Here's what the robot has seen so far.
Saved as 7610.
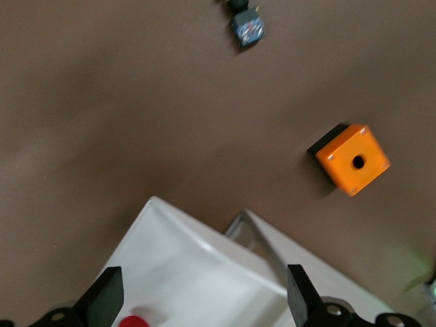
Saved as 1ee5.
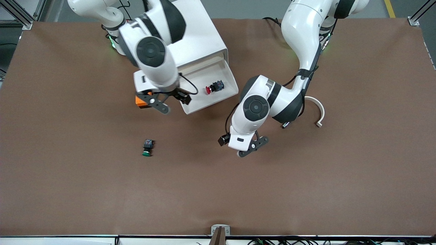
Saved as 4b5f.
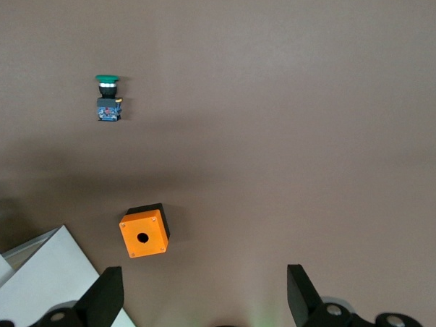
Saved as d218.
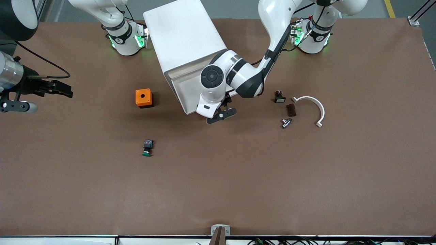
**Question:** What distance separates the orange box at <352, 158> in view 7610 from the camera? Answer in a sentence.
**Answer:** The distance from the camera to the orange box at <352, 158> in view 7610 is 396 mm.

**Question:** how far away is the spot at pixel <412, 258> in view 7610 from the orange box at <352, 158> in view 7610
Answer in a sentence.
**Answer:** The spot at pixel <412, 258> in view 7610 lies at a distance from the orange box at <352, 158> in view 7610 of about 303 mm.

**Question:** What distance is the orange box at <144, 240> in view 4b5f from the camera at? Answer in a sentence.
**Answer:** In camera coordinates, the orange box at <144, 240> in view 4b5f has a depth of 539 mm.

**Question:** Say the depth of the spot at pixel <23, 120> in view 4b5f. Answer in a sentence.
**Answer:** The spot at pixel <23, 120> in view 4b5f lies at roughly 527 mm from the camera.

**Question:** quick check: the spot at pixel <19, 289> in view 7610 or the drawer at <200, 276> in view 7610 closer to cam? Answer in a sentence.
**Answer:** For the spot at pixel <19, 289> in view 7610 versus the drawer at <200, 276> in view 7610, closer to the camera is the drawer at <200, 276> in view 7610.

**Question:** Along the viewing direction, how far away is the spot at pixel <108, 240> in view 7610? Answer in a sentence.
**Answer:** The spot at pixel <108, 240> in view 7610 sits 440 mm from the camera.

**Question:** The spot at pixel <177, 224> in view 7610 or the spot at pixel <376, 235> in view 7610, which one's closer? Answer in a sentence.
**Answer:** Between the spot at pixel <376, 235> in view 7610 and the spot at pixel <177, 224> in view 7610, the one more in the foreground is the spot at pixel <177, 224> in view 7610.

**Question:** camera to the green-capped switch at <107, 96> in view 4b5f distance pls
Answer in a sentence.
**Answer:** As far as I can tell, the green-capped switch at <107, 96> in view 4b5f is 498 mm from the camera.

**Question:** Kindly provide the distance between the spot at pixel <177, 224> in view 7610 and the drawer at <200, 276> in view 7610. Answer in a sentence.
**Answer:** In the real scene, the spot at pixel <177, 224> in view 7610 and the drawer at <200, 276> in view 7610 are separated by 80 mm, point to point.

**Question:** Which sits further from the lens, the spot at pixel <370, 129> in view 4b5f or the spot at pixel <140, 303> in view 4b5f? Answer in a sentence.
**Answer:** When the spot at pixel <140, 303> in view 4b5f and the spot at pixel <370, 129> in view 4b5f are compared by camera distance, the farther is the spot at pixel <140, 303> in view 4b5f.

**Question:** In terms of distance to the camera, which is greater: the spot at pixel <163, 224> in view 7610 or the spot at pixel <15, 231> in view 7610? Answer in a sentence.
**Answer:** Of the pair the spot at pixel <163, 224> in view 7610 and the spot at pixel <15, 231> in view 7610, the one farther out is the spot at pixel <15, 231> in view 7610.

